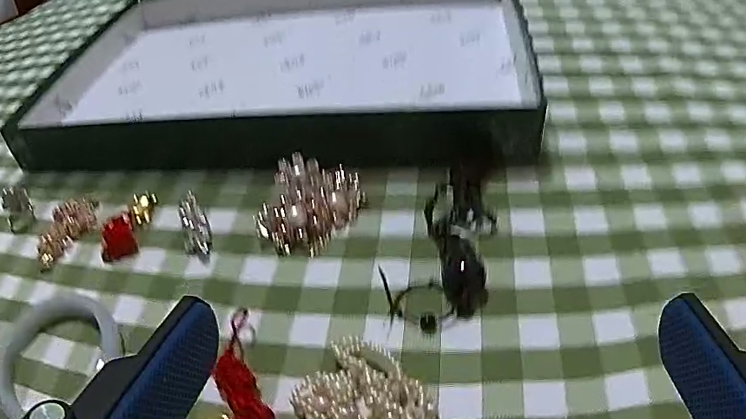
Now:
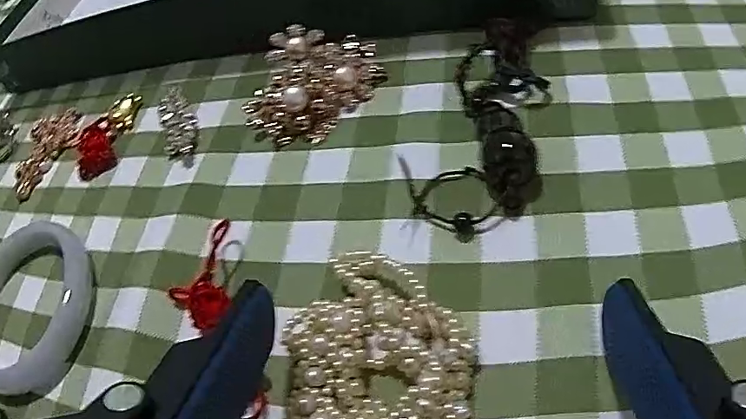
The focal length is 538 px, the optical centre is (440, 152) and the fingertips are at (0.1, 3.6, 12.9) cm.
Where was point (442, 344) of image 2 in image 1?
[413, 405]
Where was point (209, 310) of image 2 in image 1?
[234, 375]
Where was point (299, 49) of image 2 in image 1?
[300, 176]
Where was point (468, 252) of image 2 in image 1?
[431, 342]
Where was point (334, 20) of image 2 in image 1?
[326, 149]
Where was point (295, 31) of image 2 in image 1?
[297, 159]
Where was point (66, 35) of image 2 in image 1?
[87, 132]
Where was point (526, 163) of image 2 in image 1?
[478, 275]
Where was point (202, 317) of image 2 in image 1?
[229, 382]
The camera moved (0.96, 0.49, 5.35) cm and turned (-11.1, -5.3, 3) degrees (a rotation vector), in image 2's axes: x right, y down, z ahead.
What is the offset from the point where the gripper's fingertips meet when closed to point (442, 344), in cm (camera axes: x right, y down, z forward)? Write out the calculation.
Same point in image 1: (413, 405)
Lens distortion: too large to triangulate
Estimated depth: about 12.2 cm
Right of the camera: about 0.0 cm
Down from the camera: about 4.6 cm
From the fingertips = (right, down, depth) - fingertips = (0.0, 4.6, 12.2) - (0.1, 3.6, 12.9) = (-0.1, 1.0, -0.7) cm
Would the fingertips close on that exact spot? yes
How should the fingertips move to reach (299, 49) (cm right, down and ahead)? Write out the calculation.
Same point in image 1: (300, 176)
Lens distortion: small
Without the rotation = (300, 176) rotated by (11.1, 5.3, -3) degrees = (350, 78)
Parallax in x = 350 - 299 = 51 px
Pixels from centre = 350 - 440 = -90 px
Depth = (focal length * move right - pixels from centre * move ahead) / parallax = (538 * 0.96 - (-90) * 5.35) / 51 = (516.48 - (-481.5)) / 51 = 997.98 / 51 = 19.6 cm
Right of the camera: about -5.3 cm
Down from the camera: about -3.9 cm
From the fingertips = (right, down, depth) - fingertips = (-5.3, -3.9, 19.6) - (0.1, 3.6, 12.9) = (-5.4, -7.5, 6.7) cm
Would the fingertips close on that exact spot? no
